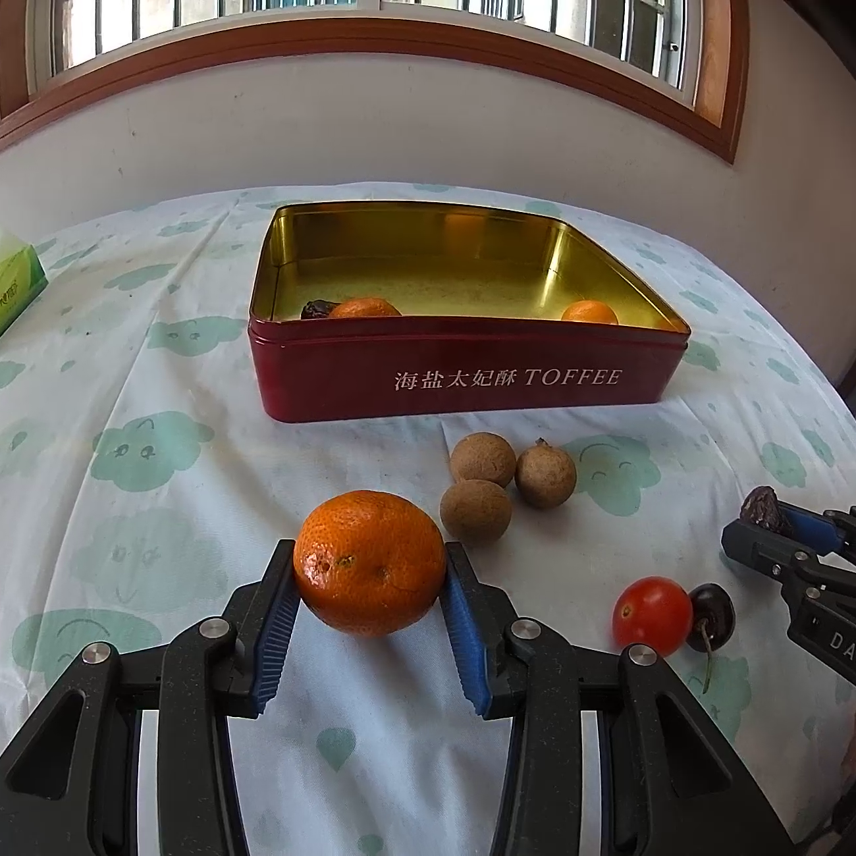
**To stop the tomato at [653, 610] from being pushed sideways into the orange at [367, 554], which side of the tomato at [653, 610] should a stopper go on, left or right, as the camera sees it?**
Left.

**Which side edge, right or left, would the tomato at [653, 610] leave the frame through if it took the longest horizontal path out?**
Left.

